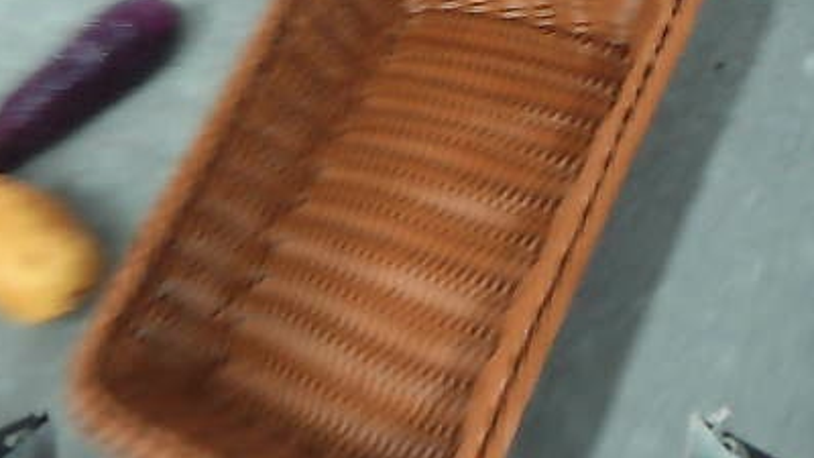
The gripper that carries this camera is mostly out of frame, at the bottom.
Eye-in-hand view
> Can you confirm the purple eggplant at (x=112, y=55) lies to the right of the end effector? Yes or no?
no
> What is the distance that the fingertips are from the potato at (x=17, y=249)?
365 millimeters
> Work out how far the gripper fingertips are from the brown wicker basket at (x=338, y=300).
292 millimeters
> What's the depth of the purple eggplant at (x=112, y=55) in this frame?
508 millimeters
